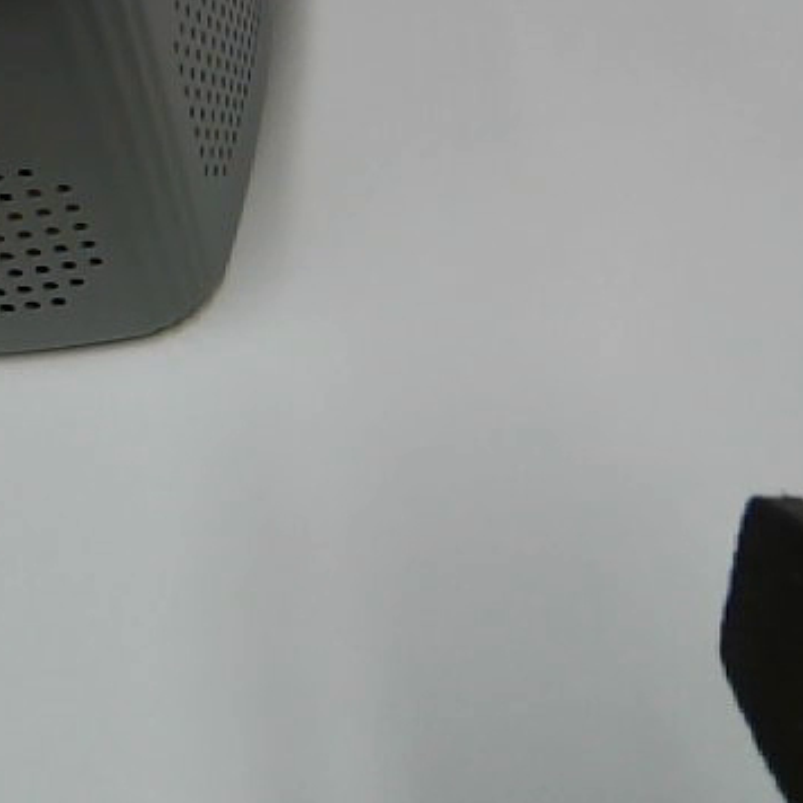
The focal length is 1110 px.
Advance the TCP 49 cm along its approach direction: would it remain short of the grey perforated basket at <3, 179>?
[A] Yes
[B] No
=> B
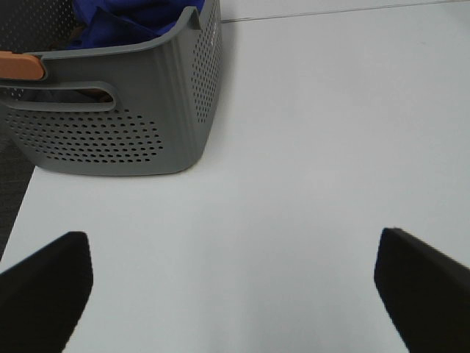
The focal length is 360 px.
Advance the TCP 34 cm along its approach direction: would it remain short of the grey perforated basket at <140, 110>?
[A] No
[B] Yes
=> A
